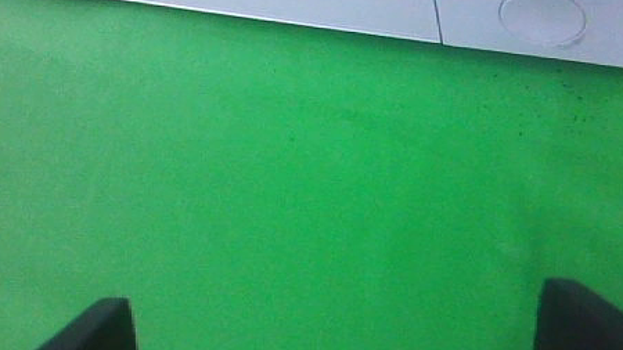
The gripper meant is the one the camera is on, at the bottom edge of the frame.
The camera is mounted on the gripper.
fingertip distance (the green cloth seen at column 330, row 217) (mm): 207
